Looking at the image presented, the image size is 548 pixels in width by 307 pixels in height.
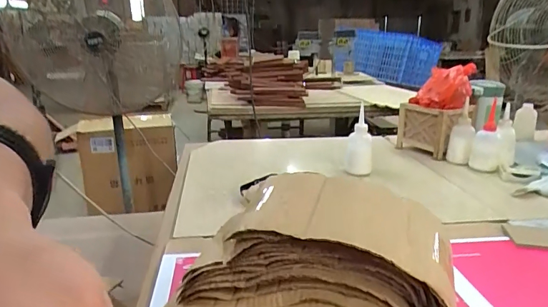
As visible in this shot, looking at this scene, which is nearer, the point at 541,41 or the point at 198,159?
the point at 198,159

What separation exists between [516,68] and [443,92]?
0.71m

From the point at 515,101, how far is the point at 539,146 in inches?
23.10

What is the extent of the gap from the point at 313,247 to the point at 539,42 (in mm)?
1409

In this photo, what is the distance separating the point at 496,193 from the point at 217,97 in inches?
62.49

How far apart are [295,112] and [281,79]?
0.574 feet

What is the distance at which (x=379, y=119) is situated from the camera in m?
1.87

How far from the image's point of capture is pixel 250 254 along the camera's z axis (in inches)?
16.02

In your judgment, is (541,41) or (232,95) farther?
(232,95)

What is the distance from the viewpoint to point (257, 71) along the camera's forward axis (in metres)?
1.77

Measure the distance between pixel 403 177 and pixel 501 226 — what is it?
0.28m

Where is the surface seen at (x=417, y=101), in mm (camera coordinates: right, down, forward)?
(372, -135, 1031)

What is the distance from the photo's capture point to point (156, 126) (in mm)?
1922

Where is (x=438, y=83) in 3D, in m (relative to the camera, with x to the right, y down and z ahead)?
(0.429, -0.182, 1.034)

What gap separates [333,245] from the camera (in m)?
0.39

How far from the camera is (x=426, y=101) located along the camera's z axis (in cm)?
100.1

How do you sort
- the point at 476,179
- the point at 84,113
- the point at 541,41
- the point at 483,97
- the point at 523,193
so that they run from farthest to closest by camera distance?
the point at 84,113
the point at 541,41
the point at 483,97
the point at 476,179
the point at 523,193

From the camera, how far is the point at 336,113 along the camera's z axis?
1.84 metres

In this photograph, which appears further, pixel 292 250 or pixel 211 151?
pixel 211 151

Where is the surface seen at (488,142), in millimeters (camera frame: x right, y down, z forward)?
(493, -26, 914)

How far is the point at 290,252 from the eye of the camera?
15.68 inches

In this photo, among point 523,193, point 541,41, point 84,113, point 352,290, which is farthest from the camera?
point 84,113

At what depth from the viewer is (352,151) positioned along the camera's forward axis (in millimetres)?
934
